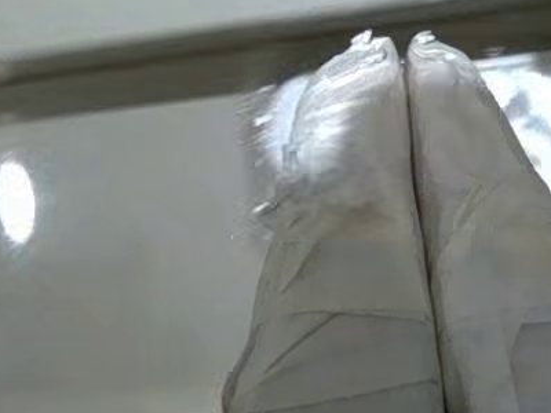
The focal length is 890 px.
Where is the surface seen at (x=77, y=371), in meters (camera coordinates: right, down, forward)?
(-0.148, 0.123, 0.694)

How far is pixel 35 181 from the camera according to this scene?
69.2 cm

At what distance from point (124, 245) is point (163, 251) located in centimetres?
3.1

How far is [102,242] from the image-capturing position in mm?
681

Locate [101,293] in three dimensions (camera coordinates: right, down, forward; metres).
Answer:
(-0.129, 0.064, 0.684)

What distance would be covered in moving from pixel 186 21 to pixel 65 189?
0.967 feet

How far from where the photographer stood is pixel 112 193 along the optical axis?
0.676 m

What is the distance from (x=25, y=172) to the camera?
69.3 cm

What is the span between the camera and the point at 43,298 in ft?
2.287

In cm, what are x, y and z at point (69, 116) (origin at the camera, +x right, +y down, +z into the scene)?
(-15.5, -6.9, 67.9)

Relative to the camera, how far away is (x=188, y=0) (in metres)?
0.427

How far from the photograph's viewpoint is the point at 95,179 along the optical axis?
67.8cm

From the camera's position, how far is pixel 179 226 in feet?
2.178

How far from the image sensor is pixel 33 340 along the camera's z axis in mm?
702
